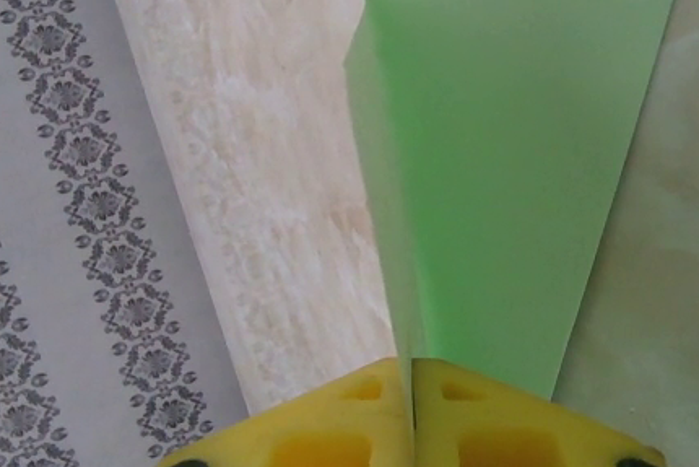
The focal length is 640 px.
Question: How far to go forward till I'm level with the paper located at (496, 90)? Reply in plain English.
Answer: In the gripper's forward direction, the gap from the tips to the paper located at (496, 90) measures 3 centimetres.

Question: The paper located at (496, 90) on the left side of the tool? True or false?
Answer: False.

